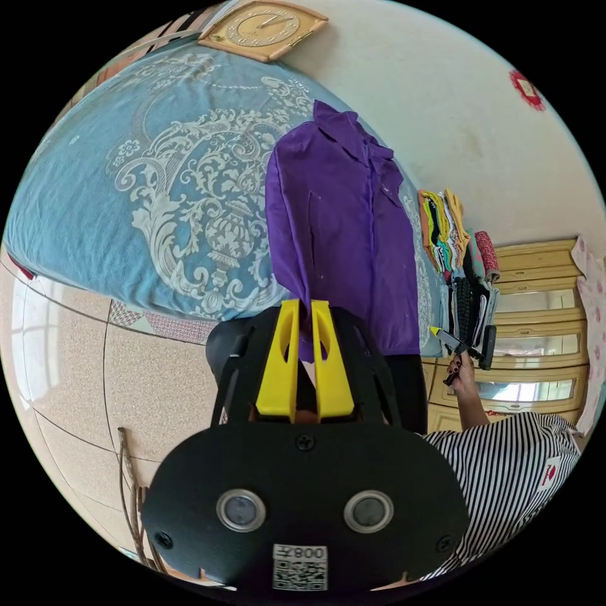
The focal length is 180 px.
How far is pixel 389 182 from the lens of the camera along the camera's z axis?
0.61 meters

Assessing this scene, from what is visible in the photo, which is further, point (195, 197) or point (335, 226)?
point (335, 226)

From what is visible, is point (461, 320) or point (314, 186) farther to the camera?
point (461, 320)

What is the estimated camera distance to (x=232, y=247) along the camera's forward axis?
25.2 centimetres

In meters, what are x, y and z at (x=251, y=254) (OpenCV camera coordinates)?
(-0.086, -0.088, 0.270)

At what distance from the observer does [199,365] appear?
76.4 centimetres

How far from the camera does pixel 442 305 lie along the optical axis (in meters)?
1.06

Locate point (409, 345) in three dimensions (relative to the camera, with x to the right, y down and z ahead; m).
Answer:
(0.394, 0.138, 0.593)

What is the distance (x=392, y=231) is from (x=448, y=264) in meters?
0.75

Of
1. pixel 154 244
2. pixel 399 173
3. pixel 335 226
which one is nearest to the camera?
pixel 154 244

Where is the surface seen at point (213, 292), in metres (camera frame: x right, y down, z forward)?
(-0.134, -0.024, 0.237)

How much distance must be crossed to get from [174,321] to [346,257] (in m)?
0.79

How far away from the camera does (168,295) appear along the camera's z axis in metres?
0.21

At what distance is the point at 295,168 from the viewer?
12.46 inches

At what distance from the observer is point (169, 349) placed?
2.227 ft

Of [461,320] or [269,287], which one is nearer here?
[269,287]

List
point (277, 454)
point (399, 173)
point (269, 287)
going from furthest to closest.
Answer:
point (399, 173) > point (269, 287) > point (277, 454)

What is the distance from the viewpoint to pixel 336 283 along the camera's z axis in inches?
14.52

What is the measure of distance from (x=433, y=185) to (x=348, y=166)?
3.448ft

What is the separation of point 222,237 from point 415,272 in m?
0.71

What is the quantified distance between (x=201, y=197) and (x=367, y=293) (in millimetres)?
410

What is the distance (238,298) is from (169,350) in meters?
0.71

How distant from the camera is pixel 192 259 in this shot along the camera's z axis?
215mm
